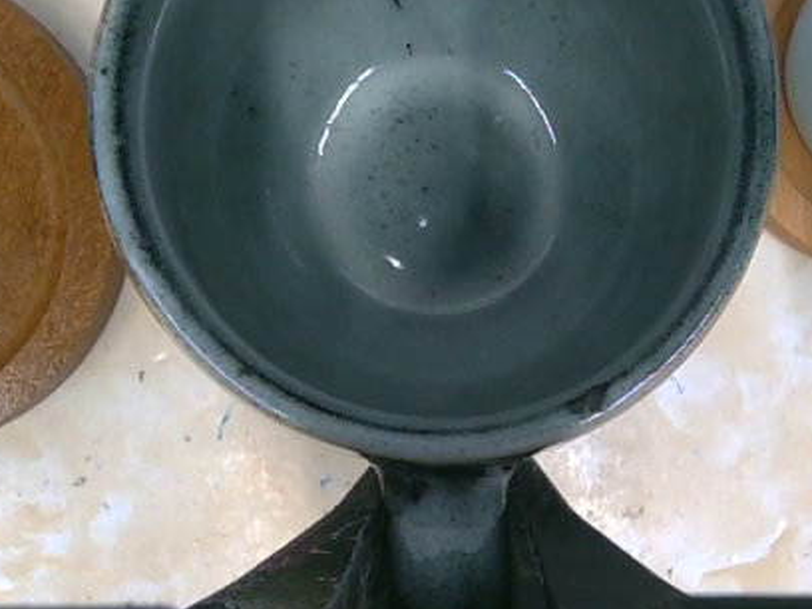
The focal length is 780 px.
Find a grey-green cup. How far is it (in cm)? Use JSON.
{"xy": [436, 122], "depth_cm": 13.1}
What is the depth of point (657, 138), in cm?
11.7
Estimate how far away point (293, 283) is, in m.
0.12
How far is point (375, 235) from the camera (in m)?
0.13
